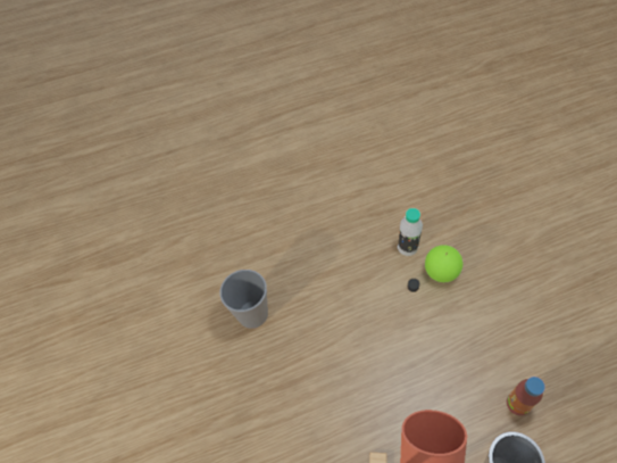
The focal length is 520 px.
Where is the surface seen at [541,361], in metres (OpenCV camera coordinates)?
(0.456, 0.253, 1.009)

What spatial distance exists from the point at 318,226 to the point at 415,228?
0.803 feet

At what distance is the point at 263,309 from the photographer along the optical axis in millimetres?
1042

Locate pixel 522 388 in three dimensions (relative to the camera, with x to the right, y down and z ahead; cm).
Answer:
(37.0, 27.1, 89.4)

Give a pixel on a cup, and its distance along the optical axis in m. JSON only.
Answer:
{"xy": [246, 296], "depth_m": 1.109}

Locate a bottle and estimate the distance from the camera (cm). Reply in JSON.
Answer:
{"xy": [525, 396], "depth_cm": 88.8}

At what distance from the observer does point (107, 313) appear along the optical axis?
114.5cm

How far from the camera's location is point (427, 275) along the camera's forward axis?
1.129 metres

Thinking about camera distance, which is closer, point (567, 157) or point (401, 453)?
point (401, 453)

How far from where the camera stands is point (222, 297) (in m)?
1.015

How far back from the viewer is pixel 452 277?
42.28 inches

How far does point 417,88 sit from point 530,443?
40.77 inches

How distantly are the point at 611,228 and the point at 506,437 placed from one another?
2.335 ft

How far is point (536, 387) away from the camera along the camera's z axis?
0.871m

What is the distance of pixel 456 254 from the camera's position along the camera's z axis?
1.076 m

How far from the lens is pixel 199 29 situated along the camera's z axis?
5.441ft

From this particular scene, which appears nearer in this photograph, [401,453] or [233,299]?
[401,453]

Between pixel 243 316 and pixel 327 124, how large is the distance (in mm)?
609
